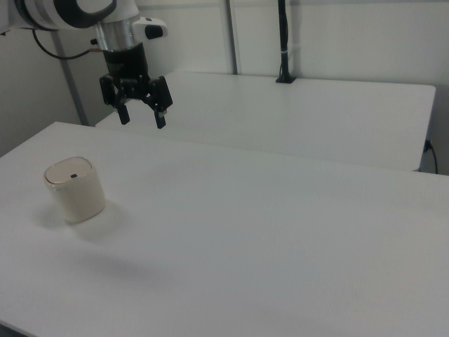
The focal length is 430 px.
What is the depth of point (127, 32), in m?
0.746
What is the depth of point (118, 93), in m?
0.839
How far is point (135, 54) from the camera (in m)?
0.775
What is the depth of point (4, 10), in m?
0.674
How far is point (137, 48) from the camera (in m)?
0.789
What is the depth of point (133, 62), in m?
0.779
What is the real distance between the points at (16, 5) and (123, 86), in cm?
22.3
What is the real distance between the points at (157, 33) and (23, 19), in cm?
22.1
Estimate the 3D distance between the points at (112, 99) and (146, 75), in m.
0.114
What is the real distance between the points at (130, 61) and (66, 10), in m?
0.158
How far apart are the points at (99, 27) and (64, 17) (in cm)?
9.7
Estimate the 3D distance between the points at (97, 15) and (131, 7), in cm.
8.7
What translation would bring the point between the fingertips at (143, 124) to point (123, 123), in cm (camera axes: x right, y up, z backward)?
-4.4, 0.4, -0.8
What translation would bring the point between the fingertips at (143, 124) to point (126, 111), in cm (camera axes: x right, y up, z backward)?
-3.8, 2.9, -1.2
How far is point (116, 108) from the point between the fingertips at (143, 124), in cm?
6.3
